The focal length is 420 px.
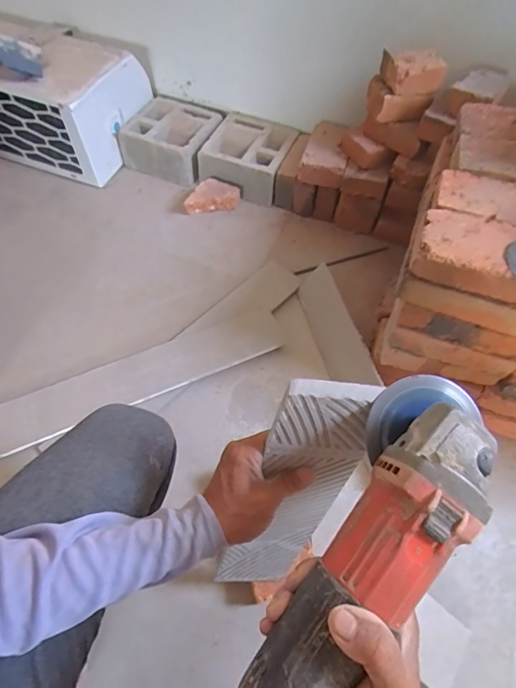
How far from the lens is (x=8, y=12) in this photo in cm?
96.6

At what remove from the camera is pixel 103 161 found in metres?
1.077

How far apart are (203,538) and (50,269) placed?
0.764m

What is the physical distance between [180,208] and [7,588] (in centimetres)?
89.2

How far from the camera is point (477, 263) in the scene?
0.520m

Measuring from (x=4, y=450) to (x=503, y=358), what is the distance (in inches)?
31.45

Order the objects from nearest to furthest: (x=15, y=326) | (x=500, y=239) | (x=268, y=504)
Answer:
(x=268, y=504)
(x=500, y=239)
(x=15, y=326)

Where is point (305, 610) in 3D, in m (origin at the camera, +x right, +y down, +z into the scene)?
(0.030, 0.169, 0.266)

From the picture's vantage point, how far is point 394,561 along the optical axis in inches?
10.14

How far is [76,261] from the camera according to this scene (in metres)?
0.925

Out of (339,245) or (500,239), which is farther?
(339,245)

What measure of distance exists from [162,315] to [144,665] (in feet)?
1.918

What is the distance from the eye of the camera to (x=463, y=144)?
2.145ft

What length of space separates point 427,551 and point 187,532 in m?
0.196

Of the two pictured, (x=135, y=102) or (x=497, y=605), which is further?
(x=135, y=102)

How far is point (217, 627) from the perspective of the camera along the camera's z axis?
587 millimetres

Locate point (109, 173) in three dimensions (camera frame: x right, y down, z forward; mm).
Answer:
(-393, -453, 1113)

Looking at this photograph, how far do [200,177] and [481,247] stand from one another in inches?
29.11

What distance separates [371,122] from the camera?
88.3 centimetres

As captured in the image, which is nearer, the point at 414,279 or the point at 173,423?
the point at 414,279

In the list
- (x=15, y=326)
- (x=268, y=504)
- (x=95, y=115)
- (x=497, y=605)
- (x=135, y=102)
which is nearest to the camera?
(x=268, y=504)

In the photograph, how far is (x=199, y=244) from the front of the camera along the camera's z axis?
0.999 metres

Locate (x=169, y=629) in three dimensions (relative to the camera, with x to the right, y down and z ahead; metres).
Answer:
(-0.124, 0.401, 0.589)
